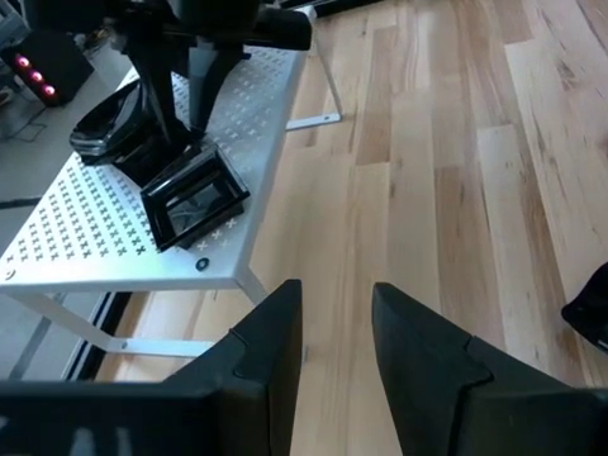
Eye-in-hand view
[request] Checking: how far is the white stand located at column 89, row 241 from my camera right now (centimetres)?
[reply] 29.8
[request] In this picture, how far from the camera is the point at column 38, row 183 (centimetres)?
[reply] 258.5
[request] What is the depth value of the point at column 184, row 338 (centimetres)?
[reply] 38.9
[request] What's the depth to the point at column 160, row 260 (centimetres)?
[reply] 26.0
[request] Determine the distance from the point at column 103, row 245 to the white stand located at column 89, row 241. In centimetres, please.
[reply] 1.7
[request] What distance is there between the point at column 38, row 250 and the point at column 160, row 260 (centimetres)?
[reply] 12.4
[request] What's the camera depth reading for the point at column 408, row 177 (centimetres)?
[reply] 41.7
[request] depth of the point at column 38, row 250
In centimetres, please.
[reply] 31.3
